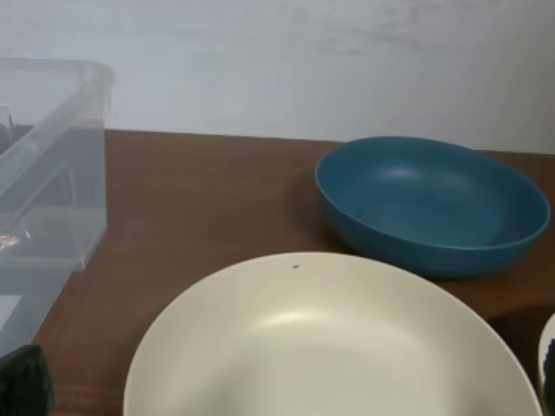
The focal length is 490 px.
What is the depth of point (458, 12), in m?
0.556
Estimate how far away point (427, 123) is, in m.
0.621
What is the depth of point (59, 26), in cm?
56.7
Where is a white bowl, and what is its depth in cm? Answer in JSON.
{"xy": [315, 362], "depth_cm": 31.1}
